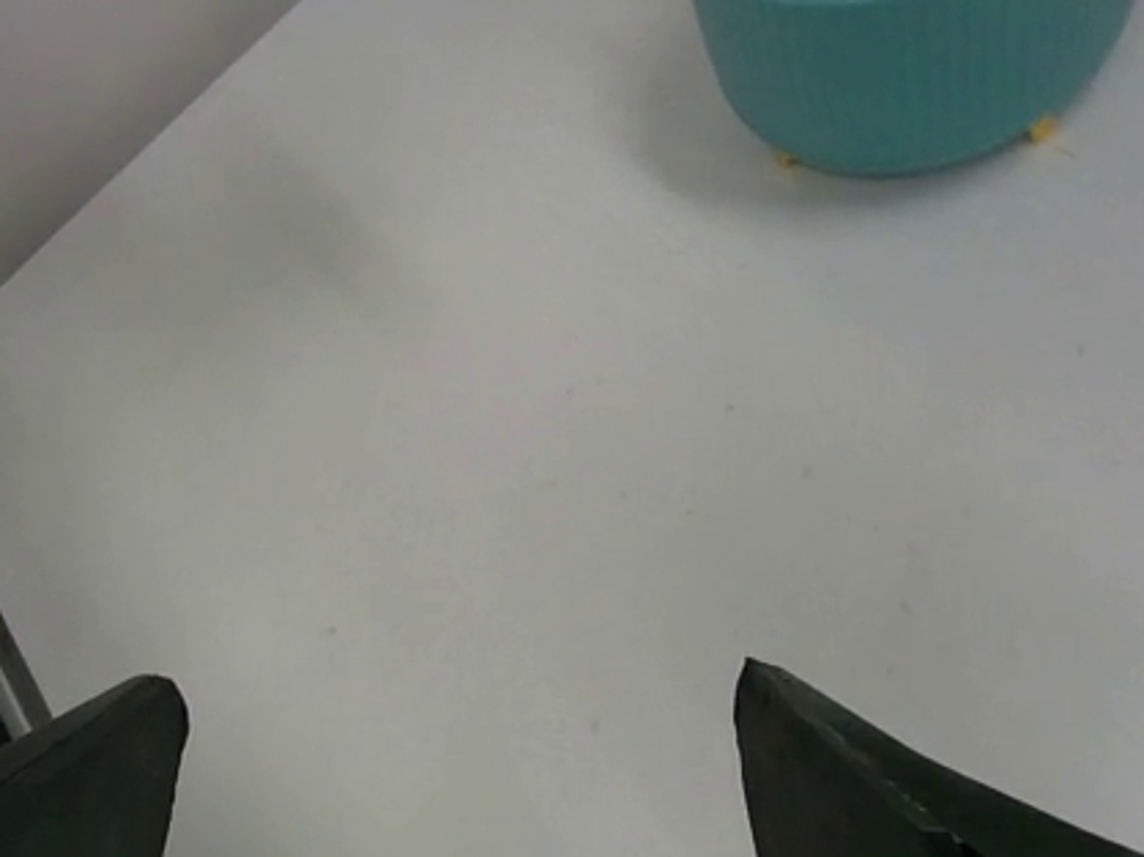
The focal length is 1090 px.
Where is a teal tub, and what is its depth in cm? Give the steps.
Location: (888, 28)
Endpoints: (704, 32), (1118, 32)
Size in pixels = 1118 - 704 = 414 px
Real size: about 13.2 cm
Depth = focal length * real size / size in pixels = 1090 * 13.2 / 414 = 34.8 cm
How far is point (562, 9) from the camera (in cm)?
50.5
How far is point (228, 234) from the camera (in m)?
0.534
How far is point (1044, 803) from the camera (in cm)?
29.7
